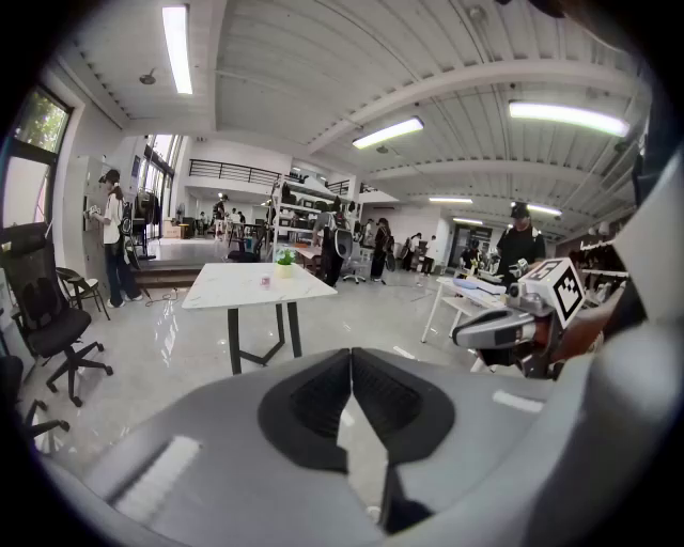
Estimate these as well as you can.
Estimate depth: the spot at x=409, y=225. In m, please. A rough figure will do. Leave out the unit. 5.5
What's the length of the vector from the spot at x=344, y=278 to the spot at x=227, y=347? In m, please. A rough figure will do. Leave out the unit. 2.8
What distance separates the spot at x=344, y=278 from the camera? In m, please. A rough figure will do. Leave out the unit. 3.7
